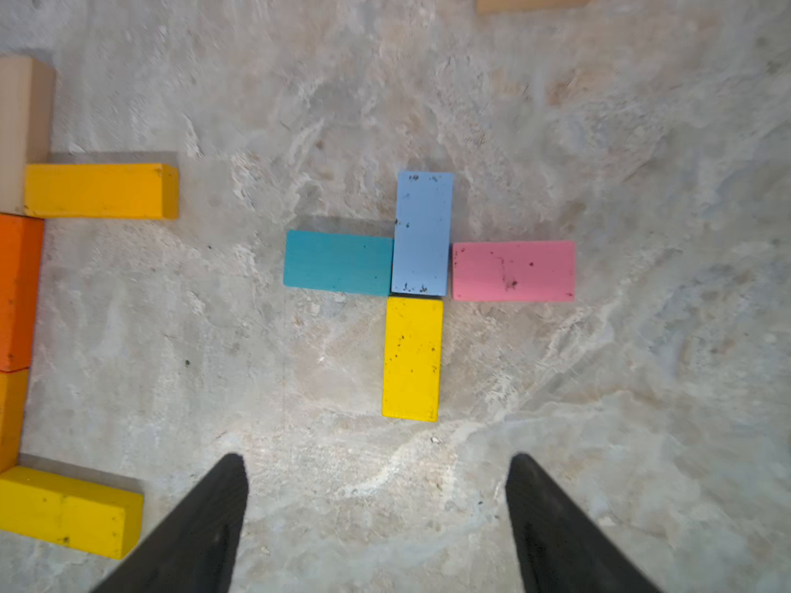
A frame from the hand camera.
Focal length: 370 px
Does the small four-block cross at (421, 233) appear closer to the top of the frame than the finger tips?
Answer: Yes.
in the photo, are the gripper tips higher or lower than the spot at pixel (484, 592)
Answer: In the photo, the gripper tips appear higher than the spot at pixel (484, 592).
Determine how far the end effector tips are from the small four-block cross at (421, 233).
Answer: The small four-block cross at (421, 233) is 4.7 inches away.
